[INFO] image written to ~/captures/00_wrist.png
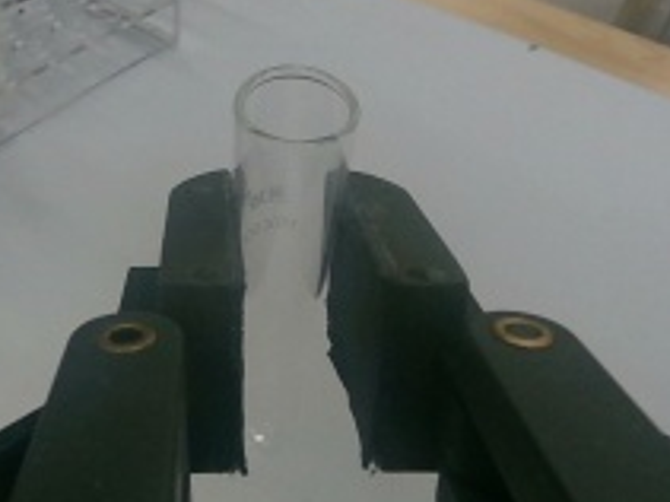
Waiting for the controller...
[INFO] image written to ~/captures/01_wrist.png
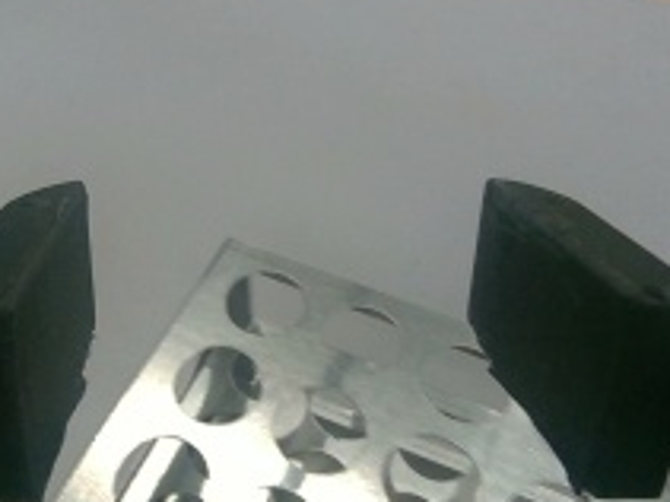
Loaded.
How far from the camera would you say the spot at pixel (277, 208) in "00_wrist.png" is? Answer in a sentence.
That's 9.0 cm.
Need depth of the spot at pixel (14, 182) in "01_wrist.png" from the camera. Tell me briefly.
Around 27.5 cm.
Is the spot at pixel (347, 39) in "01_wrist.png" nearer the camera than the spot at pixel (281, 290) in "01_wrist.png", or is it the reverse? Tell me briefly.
Looks like the spot at pixel (281, 290) in "01_wrist.png".
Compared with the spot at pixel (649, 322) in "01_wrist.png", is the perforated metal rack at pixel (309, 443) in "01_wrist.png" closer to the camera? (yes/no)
No
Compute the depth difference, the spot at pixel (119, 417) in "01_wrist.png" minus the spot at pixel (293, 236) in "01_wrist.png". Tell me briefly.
-13.1 cm.
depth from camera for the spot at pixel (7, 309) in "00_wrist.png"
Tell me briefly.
Close to 24.9 cm.
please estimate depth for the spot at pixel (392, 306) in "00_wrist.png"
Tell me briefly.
Close to 7.9 cm.
